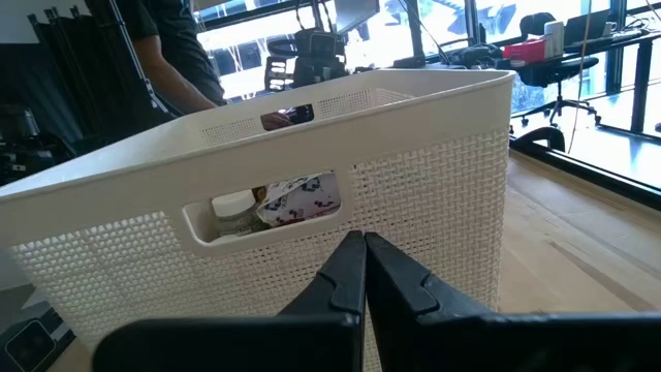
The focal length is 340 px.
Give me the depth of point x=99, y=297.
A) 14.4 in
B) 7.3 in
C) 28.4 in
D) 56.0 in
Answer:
B
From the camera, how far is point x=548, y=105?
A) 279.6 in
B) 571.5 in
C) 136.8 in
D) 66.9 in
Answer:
C
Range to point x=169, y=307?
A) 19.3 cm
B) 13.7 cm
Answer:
A
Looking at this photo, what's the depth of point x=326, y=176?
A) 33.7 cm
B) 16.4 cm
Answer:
A
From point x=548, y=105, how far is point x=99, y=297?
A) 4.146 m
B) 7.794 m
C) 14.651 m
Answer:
A
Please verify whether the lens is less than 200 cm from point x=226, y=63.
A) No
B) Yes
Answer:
A
